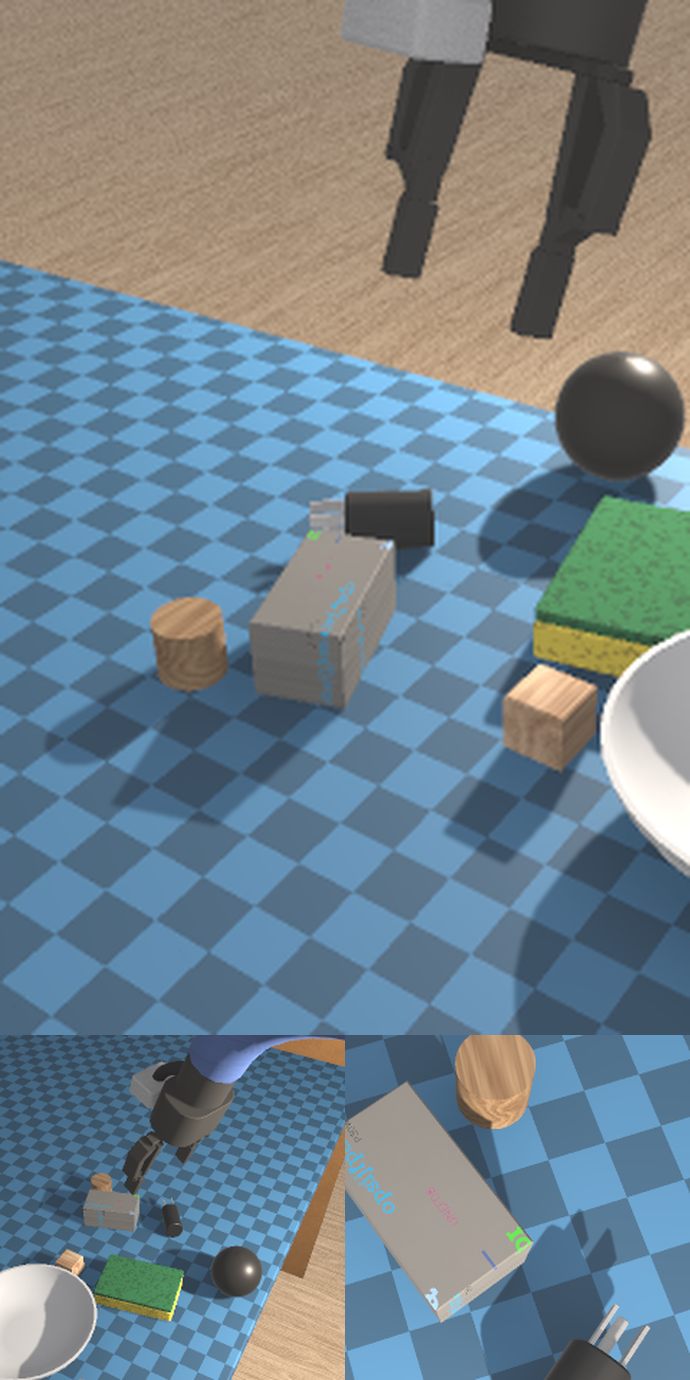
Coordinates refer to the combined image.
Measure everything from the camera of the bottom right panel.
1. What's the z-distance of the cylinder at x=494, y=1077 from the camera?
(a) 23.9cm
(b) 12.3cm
a
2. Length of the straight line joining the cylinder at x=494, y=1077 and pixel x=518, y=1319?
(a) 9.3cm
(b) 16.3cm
a
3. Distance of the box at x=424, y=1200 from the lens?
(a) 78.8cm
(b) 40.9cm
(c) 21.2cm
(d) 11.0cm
c
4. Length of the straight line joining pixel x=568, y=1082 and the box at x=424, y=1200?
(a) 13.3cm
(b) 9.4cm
b
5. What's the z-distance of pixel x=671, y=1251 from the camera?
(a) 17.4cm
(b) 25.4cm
b
